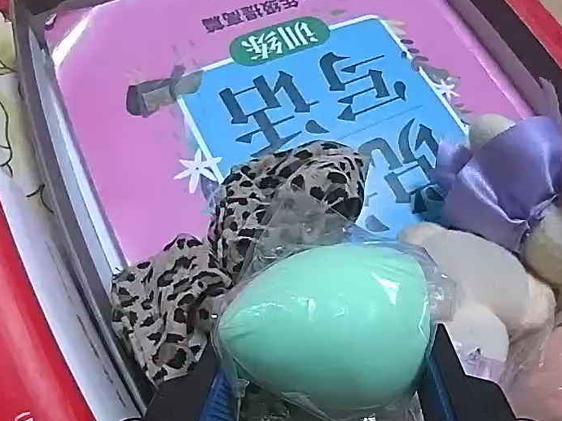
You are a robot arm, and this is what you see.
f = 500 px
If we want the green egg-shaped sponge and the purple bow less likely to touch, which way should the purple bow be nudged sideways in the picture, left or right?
right
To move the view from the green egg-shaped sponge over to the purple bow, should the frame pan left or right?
right
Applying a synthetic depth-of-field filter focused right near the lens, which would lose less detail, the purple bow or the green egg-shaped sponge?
the green egg-shaped sponge
